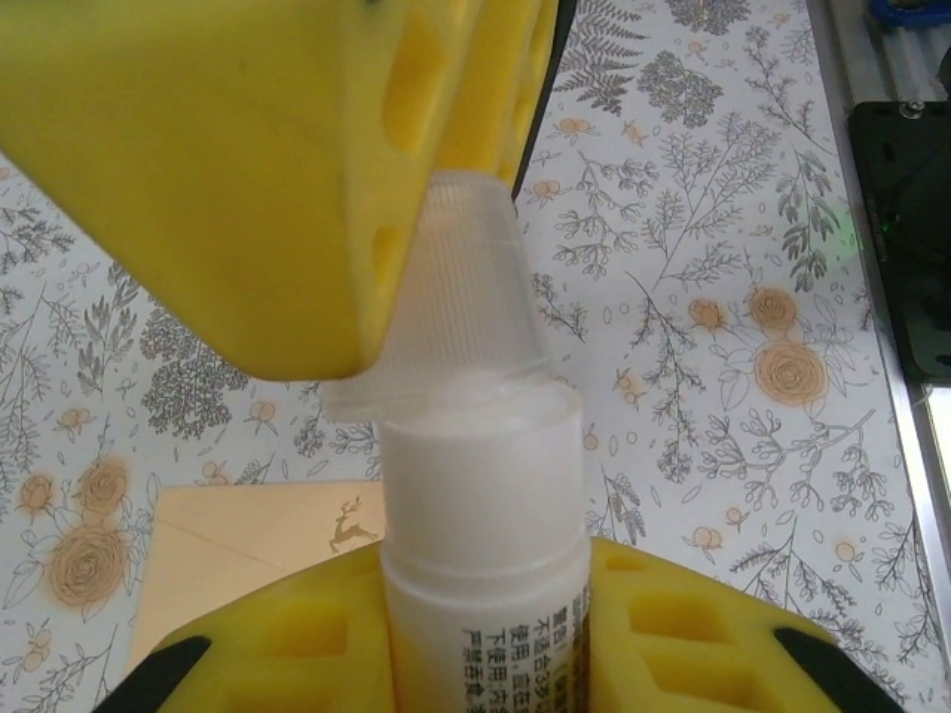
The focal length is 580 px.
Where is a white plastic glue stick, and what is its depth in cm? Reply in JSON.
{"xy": [486, 548], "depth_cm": 5.8}
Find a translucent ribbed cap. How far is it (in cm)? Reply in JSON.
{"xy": [464, 340], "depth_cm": 5.8}
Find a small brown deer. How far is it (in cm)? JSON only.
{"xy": [342, 535], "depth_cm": 30.4}
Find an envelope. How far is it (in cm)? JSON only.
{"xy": [226, 541], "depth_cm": 30.7}
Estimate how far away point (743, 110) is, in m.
0.402
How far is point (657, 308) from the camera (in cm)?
34.6
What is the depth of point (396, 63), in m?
0.045
